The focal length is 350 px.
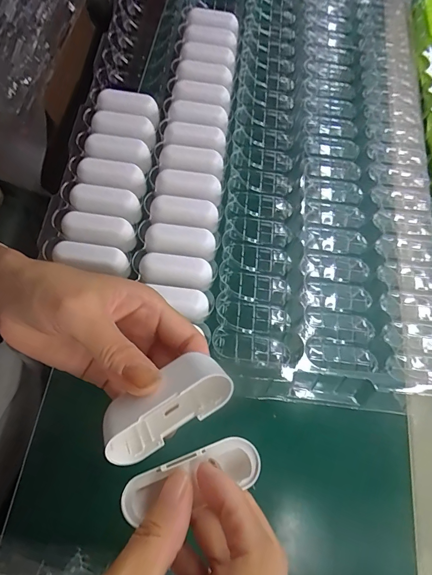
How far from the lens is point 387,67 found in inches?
19.42

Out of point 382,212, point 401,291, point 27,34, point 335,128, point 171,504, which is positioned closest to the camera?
point 171,504

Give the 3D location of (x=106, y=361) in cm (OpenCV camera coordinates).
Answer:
(-5.5, 3.7, 16.9)

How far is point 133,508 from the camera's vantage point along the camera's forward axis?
0.152 meters

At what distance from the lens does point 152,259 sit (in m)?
0.307

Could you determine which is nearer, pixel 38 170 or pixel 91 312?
pixel 91 312

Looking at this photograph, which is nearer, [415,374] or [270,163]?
[415,374]

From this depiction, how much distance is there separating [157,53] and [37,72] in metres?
0.523

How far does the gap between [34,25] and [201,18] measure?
594 millimetres

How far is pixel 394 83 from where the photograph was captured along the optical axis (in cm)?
48.2

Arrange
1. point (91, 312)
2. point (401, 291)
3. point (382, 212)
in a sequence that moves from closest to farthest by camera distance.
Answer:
1. point (91, 312)
2. point (401, 291)
3. point (382, 212)

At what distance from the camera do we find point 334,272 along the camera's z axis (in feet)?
1.144

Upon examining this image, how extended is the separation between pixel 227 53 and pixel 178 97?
0.286 feet

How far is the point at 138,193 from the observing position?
1.118 ft

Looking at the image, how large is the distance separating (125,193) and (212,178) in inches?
3.30

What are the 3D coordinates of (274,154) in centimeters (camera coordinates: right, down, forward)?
(6.3, -14.4, 40.9)

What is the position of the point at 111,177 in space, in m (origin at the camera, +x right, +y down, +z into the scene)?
(-0.099, -0.101, 0.341)

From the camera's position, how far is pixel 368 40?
0.506m

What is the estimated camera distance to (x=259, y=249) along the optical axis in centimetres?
35.0

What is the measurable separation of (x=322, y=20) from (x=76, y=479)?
63.7 cm

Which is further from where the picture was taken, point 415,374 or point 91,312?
point 415,374

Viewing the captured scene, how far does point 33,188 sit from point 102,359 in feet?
3.258

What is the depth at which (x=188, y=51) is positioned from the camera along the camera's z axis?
42.9cm
